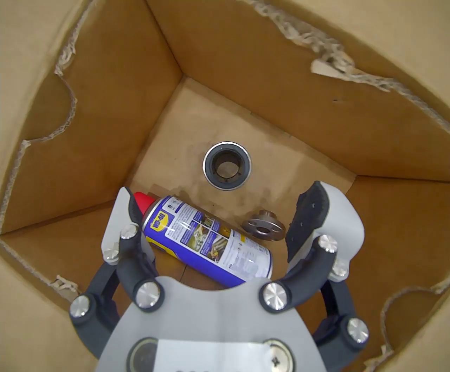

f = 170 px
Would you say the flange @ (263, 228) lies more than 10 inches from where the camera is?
no

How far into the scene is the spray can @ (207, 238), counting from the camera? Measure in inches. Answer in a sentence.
The estimated depth of the spray can @ (207, 238) from the camera is 7.6 inches.

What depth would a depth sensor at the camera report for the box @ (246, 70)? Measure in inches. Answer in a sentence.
The distance from the camera to the box @ (246, 70) is 5.8 inches.

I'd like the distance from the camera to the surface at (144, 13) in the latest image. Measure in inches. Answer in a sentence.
From where the picture was taken, the surface at (144, 13) in the latest image is about 5.1 inches away.

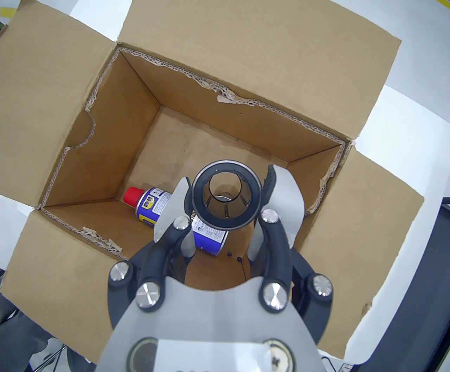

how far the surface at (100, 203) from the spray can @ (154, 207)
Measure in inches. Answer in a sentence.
Taking depth into account, the surface at (100, 203) and the spray can @ (154, 207) are 4.0 inches apart.

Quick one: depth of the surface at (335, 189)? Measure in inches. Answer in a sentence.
The surface at (335, 189) lies at roughly 7.1 inches from the camera.

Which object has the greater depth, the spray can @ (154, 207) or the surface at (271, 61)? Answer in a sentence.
Of the spray can @ (154, 207) and the surface at (271, 61), the more remote from the camera is the spray can @ (154, 207).

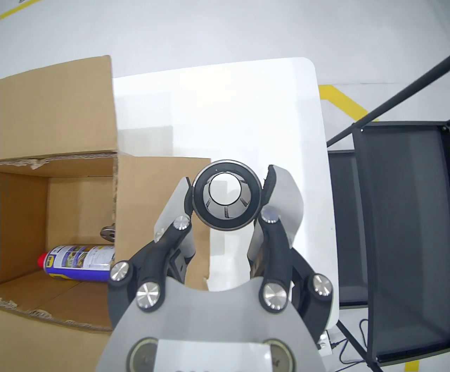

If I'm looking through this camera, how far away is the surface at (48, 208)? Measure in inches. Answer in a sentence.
From the viewpoint of this photo, the surface at (48, 208) is 15.1 inches away.

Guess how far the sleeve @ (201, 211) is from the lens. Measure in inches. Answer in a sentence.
From the lens, the sleeve @ (201, 211) is about 4.5 inches away.

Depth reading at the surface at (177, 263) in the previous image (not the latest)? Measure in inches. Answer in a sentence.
The estimated depth of the surface at (177, 263) in the previous image (not the latest) from the camera is 3.3 inches.

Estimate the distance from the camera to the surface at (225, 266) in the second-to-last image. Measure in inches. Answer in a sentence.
From the lens, the surface at (225, 266) in the second-to-last image is about 11.1 inches away.

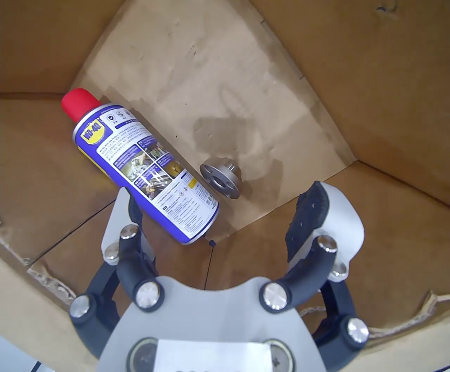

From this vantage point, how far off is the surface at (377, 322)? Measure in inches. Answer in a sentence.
The surface at (377, 322) sits 3.1 inches from the camera.

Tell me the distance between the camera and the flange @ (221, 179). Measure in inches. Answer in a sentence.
Seen from the camera, the flange @ (221, 179) lies at a depth of 7.0 inches.

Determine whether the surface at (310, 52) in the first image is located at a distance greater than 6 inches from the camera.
no

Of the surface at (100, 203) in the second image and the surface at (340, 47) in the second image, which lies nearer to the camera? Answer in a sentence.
Of the surface at (100, 203) in the second image and the surface at (340, 47) in the second image, the shallower in depth is the surface at (340, 47) in the second image.

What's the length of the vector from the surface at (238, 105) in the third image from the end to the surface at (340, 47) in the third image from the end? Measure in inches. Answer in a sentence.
In the real scene, the surface at (238, 105) in the third image from the end and the surface at (340, 47) in the third image from the end are separated by 4.8 inches, point to point.

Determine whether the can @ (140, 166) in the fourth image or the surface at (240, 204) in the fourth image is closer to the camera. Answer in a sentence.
Of the can @ (140, 166) in the fourth image and the surface at (240, 204) in the fourth image, the shallower in depth is the can @ (140, 166) in the fourth image.

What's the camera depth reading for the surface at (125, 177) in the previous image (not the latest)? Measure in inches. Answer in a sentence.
The estimated depth of the surface at (125, 177) in the previous image (not the latest) from the camera is 8.4 inches.

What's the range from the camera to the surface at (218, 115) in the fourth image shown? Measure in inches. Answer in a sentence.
The surface at (218, 115) in the fourth image shown is at a depth of 7.3 inches.

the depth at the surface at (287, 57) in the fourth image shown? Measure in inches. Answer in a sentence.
The camera is separated from the surface at (287, 57) in the fourth image shown by 6.1 inches.

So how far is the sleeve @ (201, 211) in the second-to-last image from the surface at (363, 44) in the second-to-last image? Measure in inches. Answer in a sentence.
The distance of the sleeve @ (201, 211) in the second-to-last image from the surface at (363, 44) in the second-to-last image is about 65.3 inches.

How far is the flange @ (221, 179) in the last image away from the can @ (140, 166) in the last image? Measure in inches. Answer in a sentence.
distance from the flange @ (221, 179) in the last image to the can @ (140, 166) in the last image is roughly 3.1 inches

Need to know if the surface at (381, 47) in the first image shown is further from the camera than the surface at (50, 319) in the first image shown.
no

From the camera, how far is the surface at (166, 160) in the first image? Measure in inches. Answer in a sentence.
The camera sees the surface at (166, 160) in the first image at a depth of 9.8 inches.

